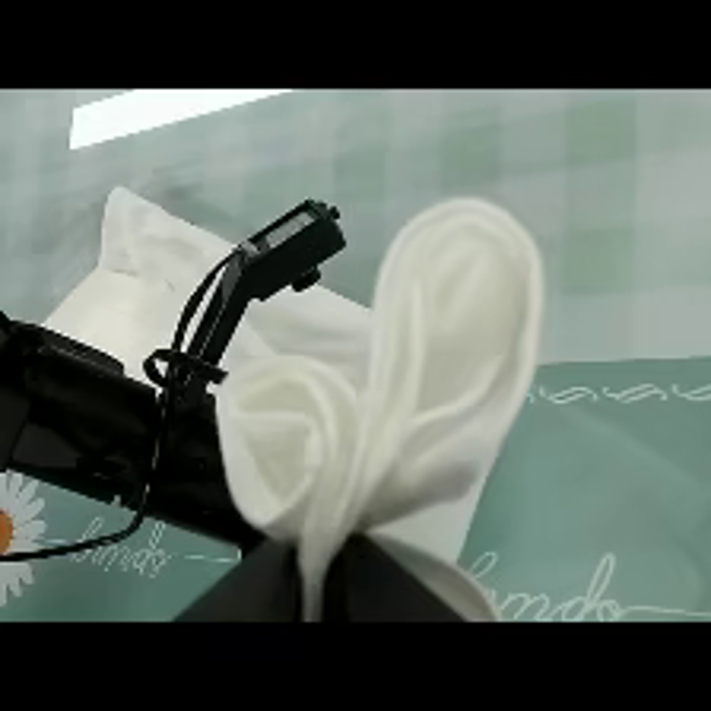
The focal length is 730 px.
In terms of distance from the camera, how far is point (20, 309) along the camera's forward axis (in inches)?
26.54

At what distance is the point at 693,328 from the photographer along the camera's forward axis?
39.0 centimetres

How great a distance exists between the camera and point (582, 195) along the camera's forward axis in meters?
0.430

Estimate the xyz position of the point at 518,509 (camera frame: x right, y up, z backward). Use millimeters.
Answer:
(121, -66, -419)

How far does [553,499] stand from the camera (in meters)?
0.411

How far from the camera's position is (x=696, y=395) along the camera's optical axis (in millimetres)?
384

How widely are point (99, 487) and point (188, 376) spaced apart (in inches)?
3.08

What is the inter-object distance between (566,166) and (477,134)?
6.4cm

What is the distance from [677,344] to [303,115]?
1.014 ft

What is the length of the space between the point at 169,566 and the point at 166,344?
0.174 meters

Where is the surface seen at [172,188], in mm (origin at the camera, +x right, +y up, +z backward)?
(-112, 170, -600)

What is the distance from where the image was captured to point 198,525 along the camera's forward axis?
1.326 feet

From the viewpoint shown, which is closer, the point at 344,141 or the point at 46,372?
the point at 46,372

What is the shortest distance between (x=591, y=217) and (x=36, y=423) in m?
0.331

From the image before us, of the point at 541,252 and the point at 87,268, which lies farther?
the point at 87,268

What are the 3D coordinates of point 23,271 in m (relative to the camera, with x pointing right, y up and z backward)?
(-0.266, 0.116, -0.681)

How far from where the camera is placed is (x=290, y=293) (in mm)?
520

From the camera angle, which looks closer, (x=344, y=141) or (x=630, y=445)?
(x=630, y=445)

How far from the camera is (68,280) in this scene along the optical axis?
0.648m

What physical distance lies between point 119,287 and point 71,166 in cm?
14.0

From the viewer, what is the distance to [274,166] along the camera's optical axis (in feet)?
1.803
